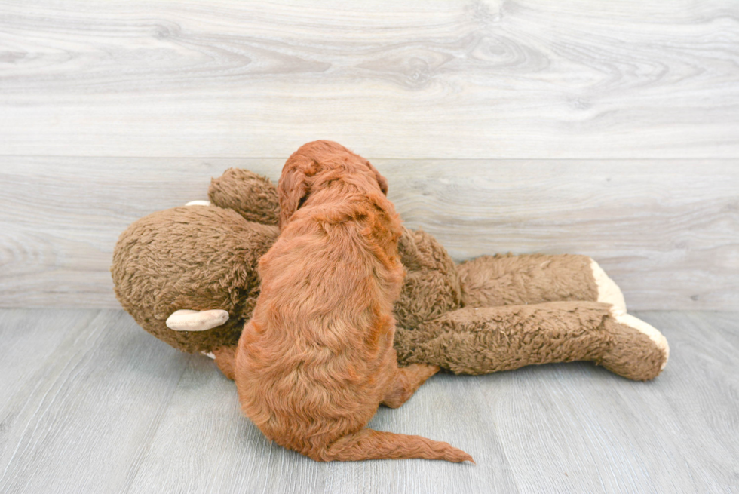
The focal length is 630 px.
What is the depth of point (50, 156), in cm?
68.1
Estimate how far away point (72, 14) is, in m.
0.636
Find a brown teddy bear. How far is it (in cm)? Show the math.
Pixel: (431, 304)
Opposite edges: (114, 255), (661, 334)
Apparent span = √((661 - 114)² + (334 - 255)²) = 553 px
Physical span ≈ 54.0 cm
Distance from the camera = focal length · physical span / apparent span = 630 · 54.0 / 553 = 61.5 cm
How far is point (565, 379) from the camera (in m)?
0.632
